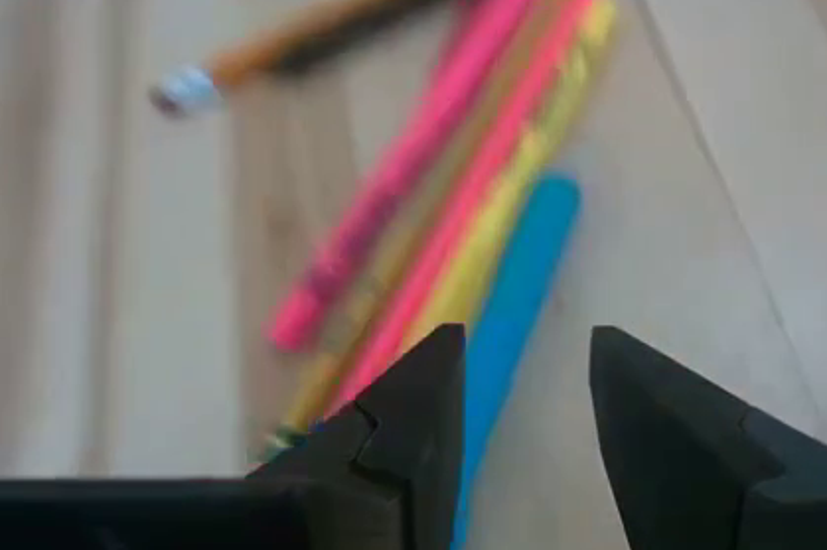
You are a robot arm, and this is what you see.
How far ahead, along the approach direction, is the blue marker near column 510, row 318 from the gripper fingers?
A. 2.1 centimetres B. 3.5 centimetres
B. 3.5 centimetres

